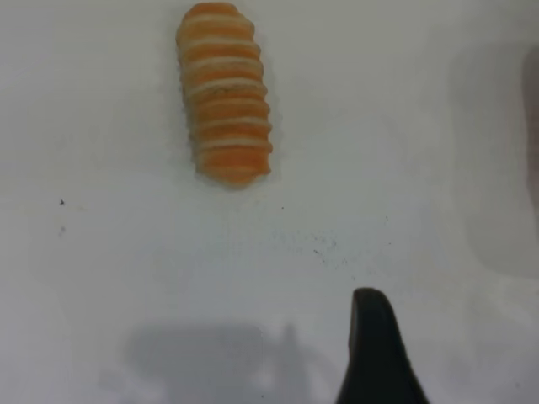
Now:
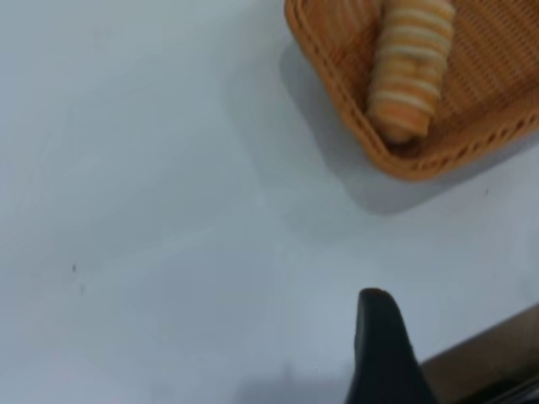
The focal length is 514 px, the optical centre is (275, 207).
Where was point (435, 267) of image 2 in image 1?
[483, 364]
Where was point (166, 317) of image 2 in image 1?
[168, 299]
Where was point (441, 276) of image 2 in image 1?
[486, 377]
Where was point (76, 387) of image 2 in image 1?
[39, 338]
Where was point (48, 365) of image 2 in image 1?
[18, 301]
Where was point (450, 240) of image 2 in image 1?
[510, 340]
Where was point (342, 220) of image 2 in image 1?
[399, 270]
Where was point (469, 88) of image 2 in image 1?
out of view
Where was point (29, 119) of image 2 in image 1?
[102, 21]
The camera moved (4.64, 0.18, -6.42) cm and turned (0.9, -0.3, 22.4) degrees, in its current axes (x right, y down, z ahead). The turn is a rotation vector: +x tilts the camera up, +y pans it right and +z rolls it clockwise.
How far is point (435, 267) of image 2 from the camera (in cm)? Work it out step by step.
In image 1: (483, 364)
Lens distortion: small
With the camera's turn undone = (483, 364) rotated by (-0.9, 0.3, -22.4) degrees = (533, 281)
Disparity in x = 533 - 435 = 98 px
Pixels from centre = 533 - 275 = 258 px
Depth = (focal length * move right - pixels from centre * move ahead) / disparity = (514 * 4.64 - 258 * (-6.42)) / 98 = (2384.96 - (-1656.36)) / 98 = 4041.32 / 98 = 41.2 cm
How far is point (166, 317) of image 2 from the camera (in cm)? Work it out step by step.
In image 1: (168, 299)
Lens distortion: small
With the camera's turn undone = (168, 299) rotated by (-0.9, 0.3, -22.4) degrees = (215, 341)
Disparity in x = 215 - 166 = 49 px
Pixels from centre = 215 - 275 = -60 px
Depth = (focal length * move right - pixels from centre * move ahead) / disparity = (514 * 4.64 - (-60) * (-6.42)) / 49 = (2384.96 - 385.2) / 49 = 1999.76 / 49 = 40.8 cm
